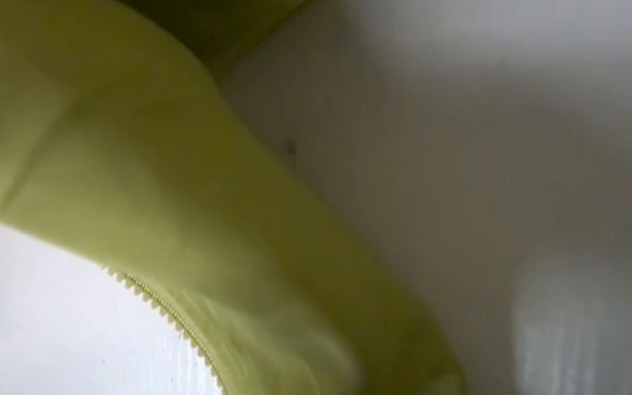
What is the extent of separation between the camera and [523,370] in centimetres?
9.1

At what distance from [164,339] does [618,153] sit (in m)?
0.131

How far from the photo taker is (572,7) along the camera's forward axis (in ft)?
0.257

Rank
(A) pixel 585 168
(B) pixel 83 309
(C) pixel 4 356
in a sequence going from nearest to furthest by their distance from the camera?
(A) pixel 585 168
(B) pixel 83 309
(C) pixel 4 356

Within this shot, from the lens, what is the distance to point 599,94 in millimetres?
79

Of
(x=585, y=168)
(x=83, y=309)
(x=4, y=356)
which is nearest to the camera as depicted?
(x=585, y=168)

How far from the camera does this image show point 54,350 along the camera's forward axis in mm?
204

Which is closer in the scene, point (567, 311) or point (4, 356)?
point (567, 311)

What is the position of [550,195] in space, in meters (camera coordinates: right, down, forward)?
(0.037, 0.000, 0.085)

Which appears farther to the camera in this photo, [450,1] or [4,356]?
[4,356]

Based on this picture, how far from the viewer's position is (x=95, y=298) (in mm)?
177

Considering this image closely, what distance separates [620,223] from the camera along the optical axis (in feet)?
0.266

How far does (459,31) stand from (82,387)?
199 millimetres

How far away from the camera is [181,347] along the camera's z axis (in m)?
0.146

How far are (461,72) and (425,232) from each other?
0.029 meters

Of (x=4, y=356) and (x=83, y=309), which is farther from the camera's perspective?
(x=4, y=356)

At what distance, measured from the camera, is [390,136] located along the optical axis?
9.9 cm

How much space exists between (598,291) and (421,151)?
0.035 metres

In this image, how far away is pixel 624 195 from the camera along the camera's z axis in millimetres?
80

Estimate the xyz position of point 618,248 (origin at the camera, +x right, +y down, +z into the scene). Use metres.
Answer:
(0.045, 0.008, 0.082)

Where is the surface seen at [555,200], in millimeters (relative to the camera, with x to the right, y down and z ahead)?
(38, 1, 85)
